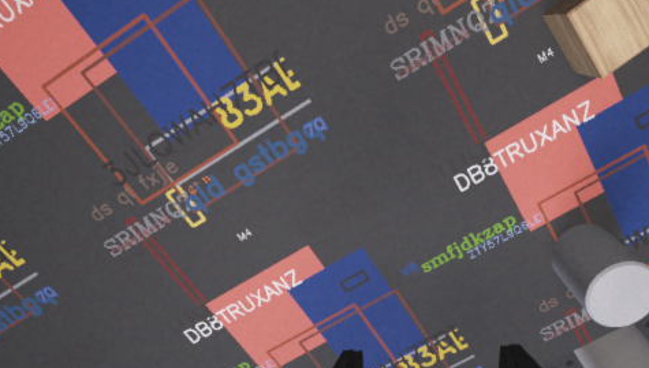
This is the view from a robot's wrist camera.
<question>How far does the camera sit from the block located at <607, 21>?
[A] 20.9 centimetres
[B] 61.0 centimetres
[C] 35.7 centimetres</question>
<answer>[A] 20.9 centimetres</answer>
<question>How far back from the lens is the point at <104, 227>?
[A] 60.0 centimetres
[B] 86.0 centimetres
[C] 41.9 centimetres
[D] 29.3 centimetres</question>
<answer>[D] 29.3 centimetres</answer>
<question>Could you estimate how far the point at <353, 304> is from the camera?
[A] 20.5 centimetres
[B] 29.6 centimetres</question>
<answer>[B] 29.6 centimetres</answer>
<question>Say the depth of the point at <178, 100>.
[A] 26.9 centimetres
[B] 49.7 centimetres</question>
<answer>[A] 26.9 centimetres</answer>
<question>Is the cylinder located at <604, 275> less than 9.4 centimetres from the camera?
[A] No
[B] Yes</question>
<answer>[A] No</answer>
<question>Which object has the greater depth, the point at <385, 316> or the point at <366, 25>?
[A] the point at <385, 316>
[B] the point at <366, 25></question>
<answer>[A] the point at <385, 316></answer>
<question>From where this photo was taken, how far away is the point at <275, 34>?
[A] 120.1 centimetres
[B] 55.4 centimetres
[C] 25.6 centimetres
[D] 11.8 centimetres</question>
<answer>[C] 25.6 centimetres</answer>
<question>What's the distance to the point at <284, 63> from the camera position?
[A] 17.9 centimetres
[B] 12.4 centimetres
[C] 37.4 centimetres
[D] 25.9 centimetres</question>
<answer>[D] 25.9 centimetres</answer>
